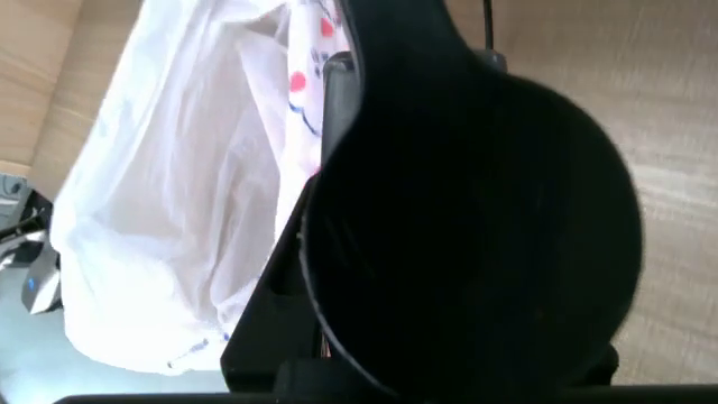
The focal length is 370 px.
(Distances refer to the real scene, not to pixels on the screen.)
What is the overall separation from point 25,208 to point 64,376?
2.426ft

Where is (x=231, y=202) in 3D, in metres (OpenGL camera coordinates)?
(-0.105, -0.002, -0.308)

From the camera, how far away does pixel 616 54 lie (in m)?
0.198

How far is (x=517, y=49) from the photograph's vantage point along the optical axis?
0.226 meters

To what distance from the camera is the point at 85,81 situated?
55.9 cm

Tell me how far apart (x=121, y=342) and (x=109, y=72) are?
44.3cm

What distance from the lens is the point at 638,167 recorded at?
18.2 centimetres

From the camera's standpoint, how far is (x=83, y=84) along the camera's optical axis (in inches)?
22.09

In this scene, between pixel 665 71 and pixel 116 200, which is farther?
pixel 116 200

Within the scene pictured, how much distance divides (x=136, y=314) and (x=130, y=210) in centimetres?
7.8

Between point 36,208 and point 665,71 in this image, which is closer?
point 665,71

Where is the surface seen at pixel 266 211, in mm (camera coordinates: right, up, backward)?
(-72, -9, -292)

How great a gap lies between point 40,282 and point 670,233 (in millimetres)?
1875

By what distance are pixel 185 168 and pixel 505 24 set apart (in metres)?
0.262

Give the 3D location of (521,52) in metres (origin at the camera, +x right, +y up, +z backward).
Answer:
(0.102, 0.091, -0.225)

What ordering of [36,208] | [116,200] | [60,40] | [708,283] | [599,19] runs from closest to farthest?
[708,283]
[599,19]
[116,200]
[60,40]
[36,208]

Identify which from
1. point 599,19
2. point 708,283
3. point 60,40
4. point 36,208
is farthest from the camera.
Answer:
point 36,208

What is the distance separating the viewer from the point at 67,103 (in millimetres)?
560

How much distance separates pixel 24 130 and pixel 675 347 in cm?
74.8

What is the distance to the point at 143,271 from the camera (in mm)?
280

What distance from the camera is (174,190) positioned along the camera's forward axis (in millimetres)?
298

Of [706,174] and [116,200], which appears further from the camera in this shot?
[116,200]

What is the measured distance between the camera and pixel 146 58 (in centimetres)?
27.3
